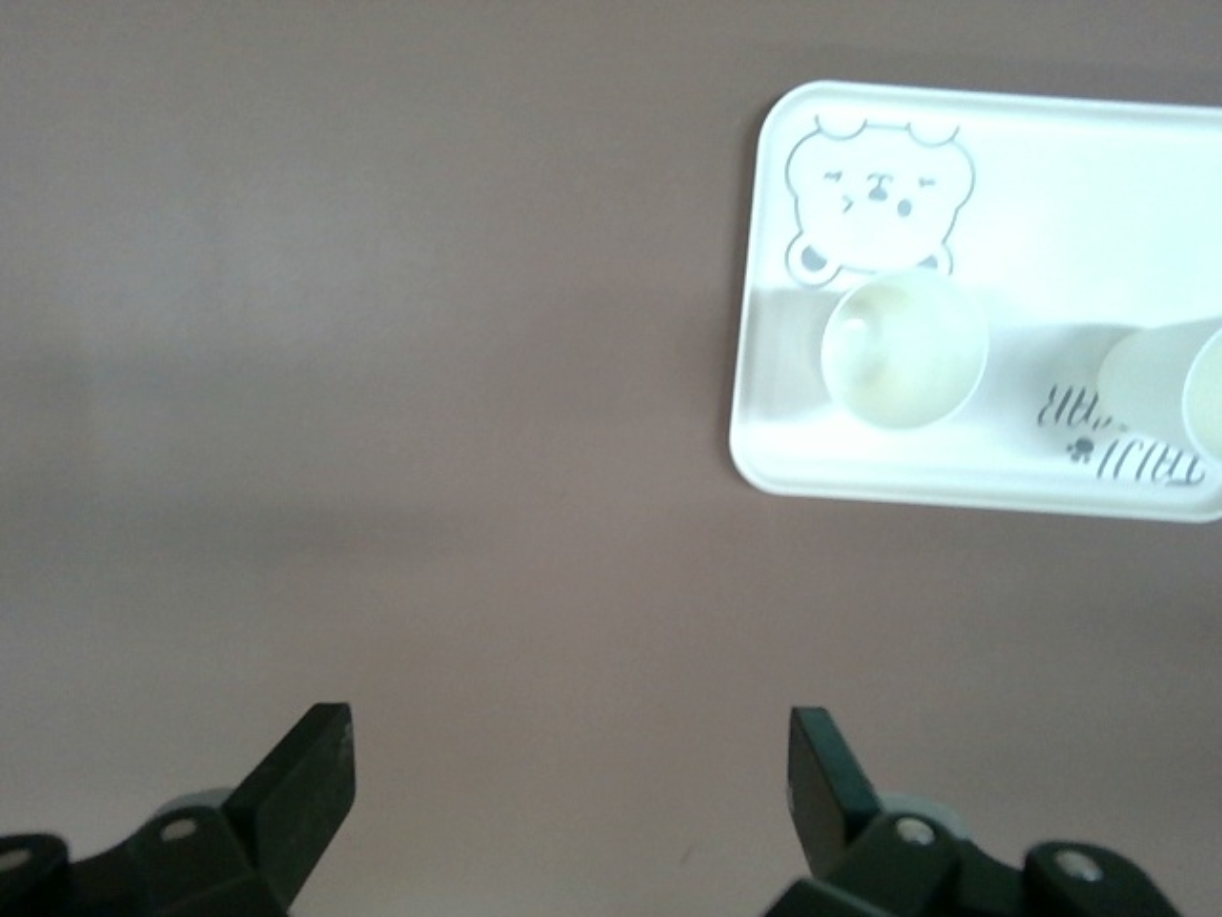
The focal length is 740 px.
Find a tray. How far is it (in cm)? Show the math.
Pixel: (1070, 191)
Edge pixels: (973, 508), (1000, 96)
Size in the image = √((1000 - 973)² + (508 - 96)²) = 413 px
Actual size ≈ 22.6 cm
Depth = focal length × actual size / size in the image = 740 × 22.6 / 413 = 40.5 cm
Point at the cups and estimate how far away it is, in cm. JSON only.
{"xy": [904, 354], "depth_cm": 40.7}
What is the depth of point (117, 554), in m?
0.455
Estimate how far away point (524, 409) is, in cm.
43.2
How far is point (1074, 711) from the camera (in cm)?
46.4
